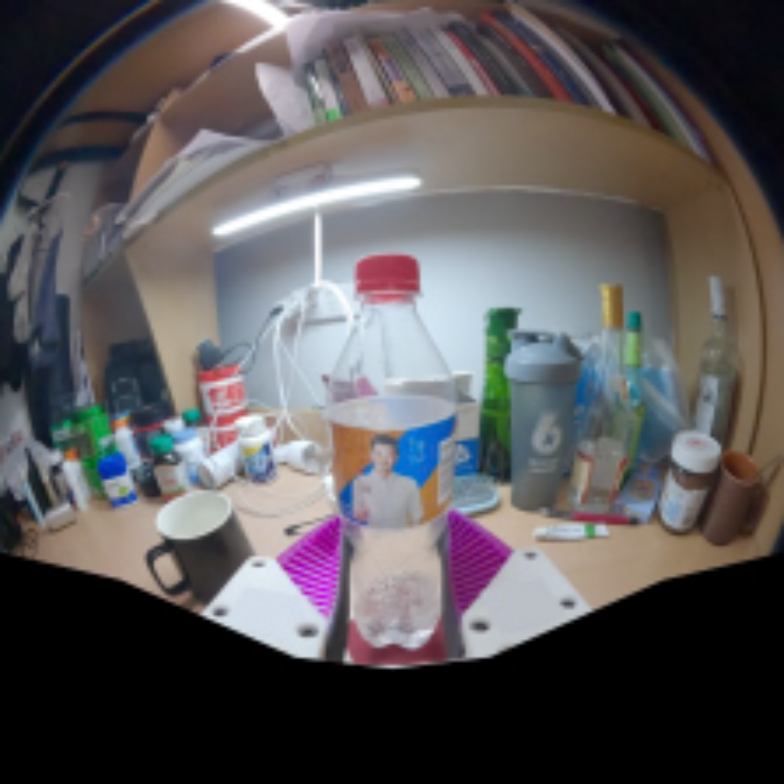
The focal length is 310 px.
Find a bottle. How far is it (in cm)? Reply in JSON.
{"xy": [390, 393], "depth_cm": 9.2}
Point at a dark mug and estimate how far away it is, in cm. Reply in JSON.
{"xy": [201, 554], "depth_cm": 19.5}
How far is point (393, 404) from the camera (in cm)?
9.2
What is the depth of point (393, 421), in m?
0.092
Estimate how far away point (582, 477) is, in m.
0.313
